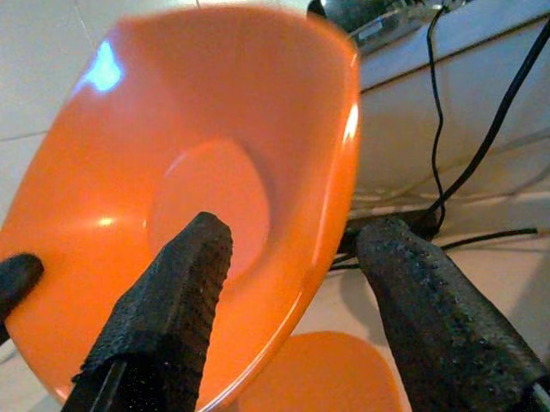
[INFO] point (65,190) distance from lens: 236 millimetres
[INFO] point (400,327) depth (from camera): 72 millimetres
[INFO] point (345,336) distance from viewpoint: 274 millimetres
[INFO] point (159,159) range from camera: 238 millimetres
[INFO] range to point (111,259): 230 millimetres
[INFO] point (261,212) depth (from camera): 194 millimetres
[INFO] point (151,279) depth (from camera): 69 millimetres
